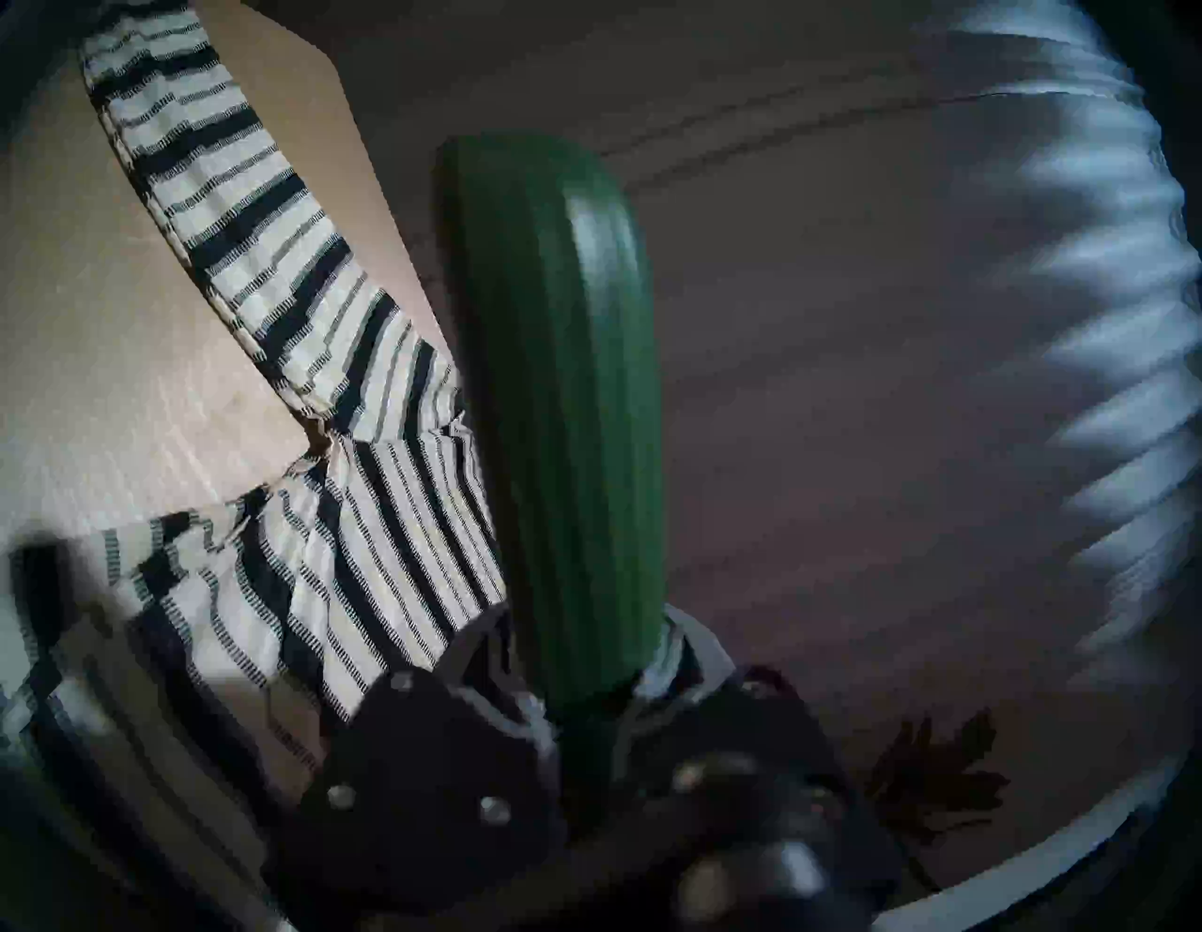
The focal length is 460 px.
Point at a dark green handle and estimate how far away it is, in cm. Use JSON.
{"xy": [540, 244], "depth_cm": 5.4}
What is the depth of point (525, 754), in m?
0.065
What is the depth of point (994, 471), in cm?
102.1
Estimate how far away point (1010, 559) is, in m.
1.081
